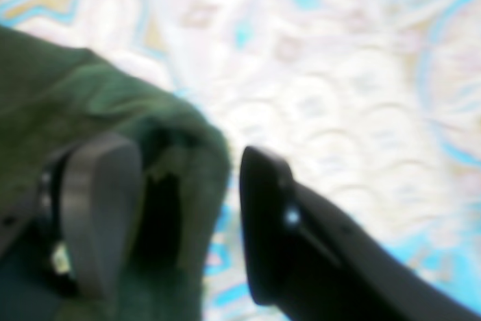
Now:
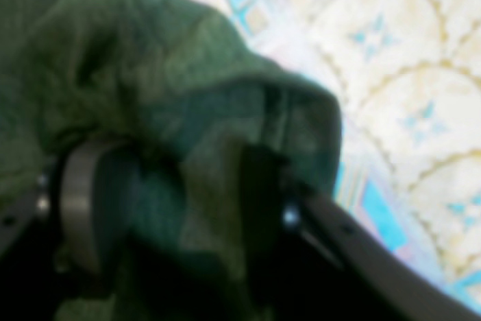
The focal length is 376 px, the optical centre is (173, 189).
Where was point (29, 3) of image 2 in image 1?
[44, 64]
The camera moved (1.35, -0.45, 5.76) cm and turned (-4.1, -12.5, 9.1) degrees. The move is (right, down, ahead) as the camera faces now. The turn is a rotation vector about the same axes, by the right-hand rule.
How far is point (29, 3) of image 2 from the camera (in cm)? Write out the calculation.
Same point in image 1: (44, 64)
Lens distortion: small
With the camera's turn undone = (44, 64) rotated by (4.1, 12.5, -9.1) degrees = (109, 56)
Parallax in x = 109 - 29 = 80 px
Pixels from centre = 109 - 173 = -64 px
Depth = (focal length * move right - pixels from centre * move ahead) / parallax = (376 * 1.35 - (-64) * 5.76) / 80 = (507.6 - (-368.64)) / 80 = 876.24 / 80 = 11.0 cm
